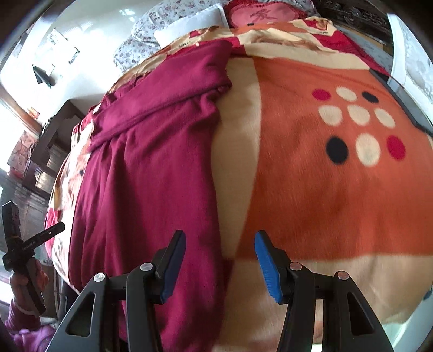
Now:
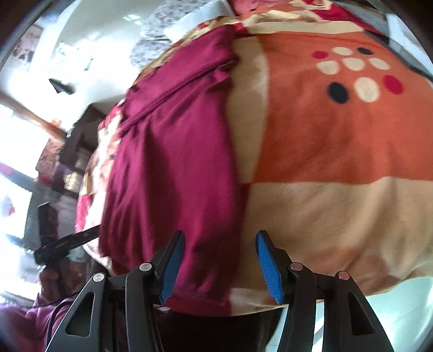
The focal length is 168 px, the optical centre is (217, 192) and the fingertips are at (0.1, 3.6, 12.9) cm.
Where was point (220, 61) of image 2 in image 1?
[210, 86]
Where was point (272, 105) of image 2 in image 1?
[264, 158]
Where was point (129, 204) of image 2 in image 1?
[99, 244]
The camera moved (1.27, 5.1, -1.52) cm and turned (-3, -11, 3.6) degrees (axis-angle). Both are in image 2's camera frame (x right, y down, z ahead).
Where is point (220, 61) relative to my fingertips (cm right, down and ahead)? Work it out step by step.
In image 1: (210, 86)
Lens distortion: too large to triangulate
Depth by eye ~ 21.2 cm
Right of the camera ~ 0.5 cm
Down from the camera ~ -21.4 cm
Offset = (right, down, depth) - fingertips = (0.5, -21.4, 21.2) - (0.1, 3.6, 12.9) = (0.4, -25.0, 8.3) cm
Between the fingers? no
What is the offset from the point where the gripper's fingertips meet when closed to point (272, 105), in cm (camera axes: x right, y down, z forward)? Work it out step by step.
In image 1: (264, 158)
Lens distortion: too large to triangulate
Depth by eye ~ 16.2 cm
Right of the camera ~ 6.1 cm
Down from the camera ~ -9.8 cm
Offset = (right, down, depth) - fingertips = (6.1, -9.8, 16.2) - (0.1, 3.6, 12.9) = (6.0, -13.4, 3.3) cm
Between the fingers? no
